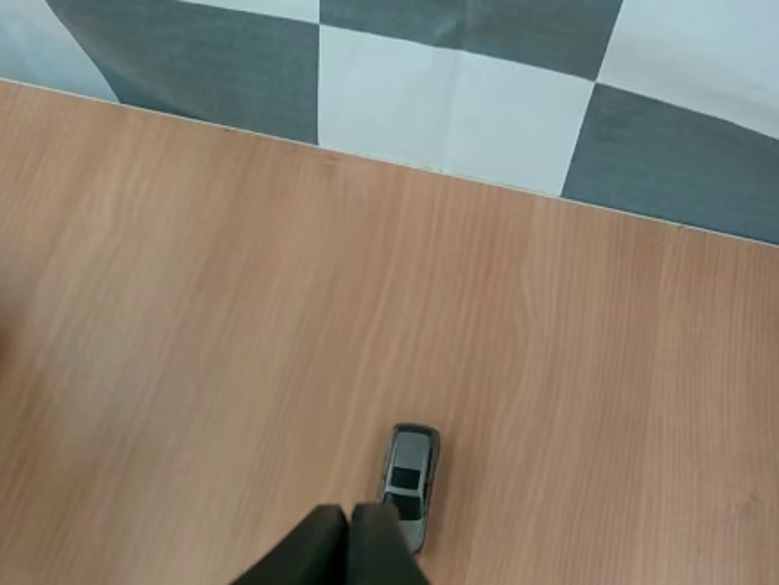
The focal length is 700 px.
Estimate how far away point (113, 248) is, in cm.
40.5
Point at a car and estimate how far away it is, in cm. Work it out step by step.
Position in the image: (413, 451)
Opposite edges: (383, 482), (431, 491)
Span in pixels = √((431 - 383)² + (491 - 482)²) = 49 px
Actual span ≈ 2.4 cm
Distance = focal length × actual span / span in pixels = 700 × 2.4 / 49 = 34.3 cm
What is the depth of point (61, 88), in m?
0.468
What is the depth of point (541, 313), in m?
0.407
